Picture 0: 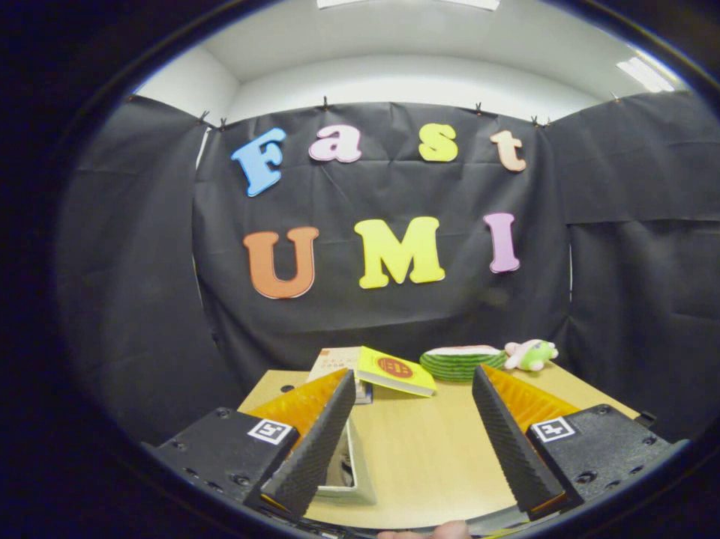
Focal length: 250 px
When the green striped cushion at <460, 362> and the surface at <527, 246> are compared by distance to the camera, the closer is the green striped cushion at <460, 362>.
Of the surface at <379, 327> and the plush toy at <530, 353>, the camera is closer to the plush toy at <530, 353>.
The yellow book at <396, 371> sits 69 cm from the camera.
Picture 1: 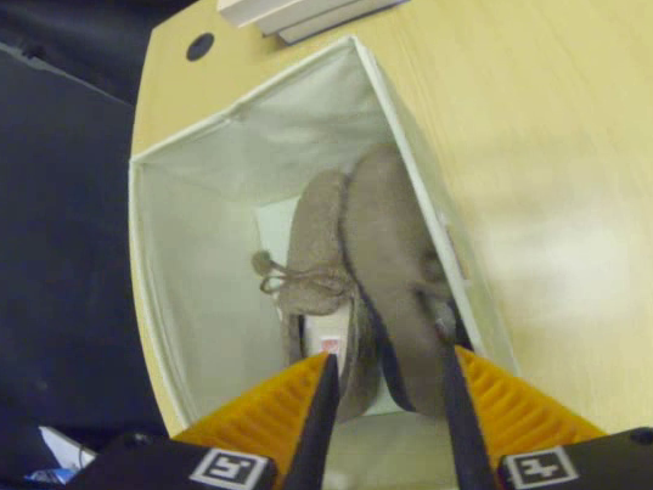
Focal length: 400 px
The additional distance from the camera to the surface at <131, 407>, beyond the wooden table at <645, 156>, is 61 cm.
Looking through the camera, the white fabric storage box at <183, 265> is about 29 cm away.
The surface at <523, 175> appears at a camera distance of 31 cm.
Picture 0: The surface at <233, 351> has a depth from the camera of 102 cm.
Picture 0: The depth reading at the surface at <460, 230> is 97 cm.
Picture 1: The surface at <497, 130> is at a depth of 32 cm.
